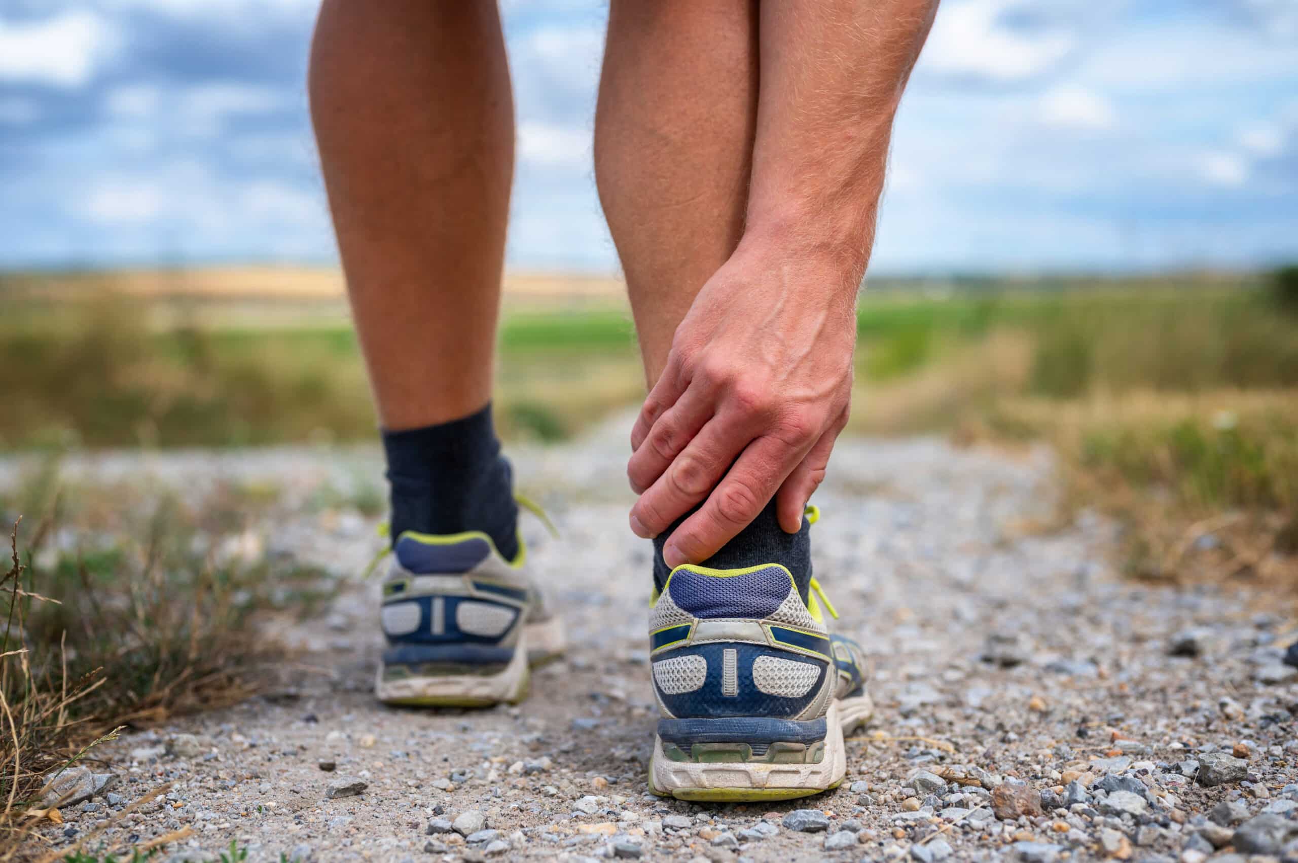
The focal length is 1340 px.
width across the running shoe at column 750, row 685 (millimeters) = 102
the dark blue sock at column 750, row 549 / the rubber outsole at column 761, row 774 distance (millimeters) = 97
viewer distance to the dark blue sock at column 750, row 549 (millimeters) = 597
